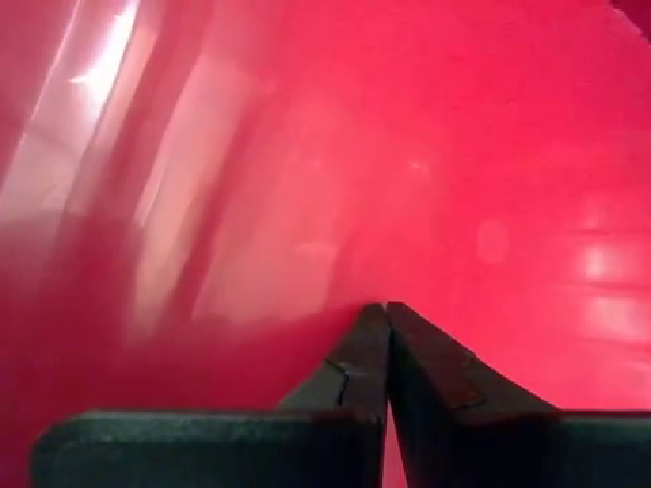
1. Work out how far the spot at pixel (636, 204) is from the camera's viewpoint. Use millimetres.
roughly 150 mm
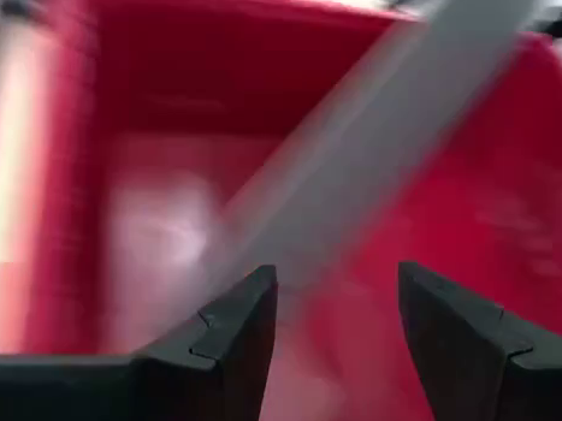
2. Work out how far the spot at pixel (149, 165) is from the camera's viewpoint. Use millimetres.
roughly 500 mm
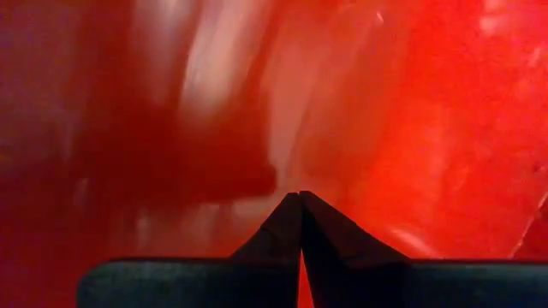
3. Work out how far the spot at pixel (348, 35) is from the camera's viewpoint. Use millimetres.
roughly 115 mm
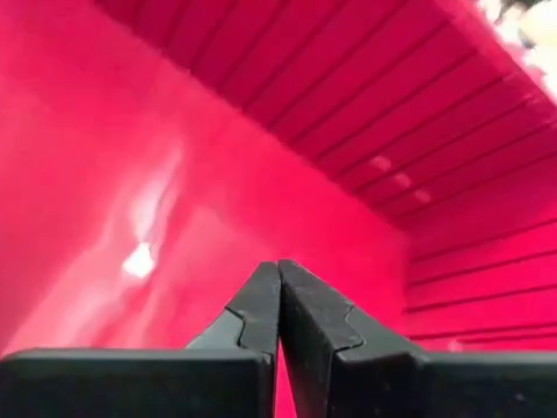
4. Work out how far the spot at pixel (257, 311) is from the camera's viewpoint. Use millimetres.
roughly 71 mm
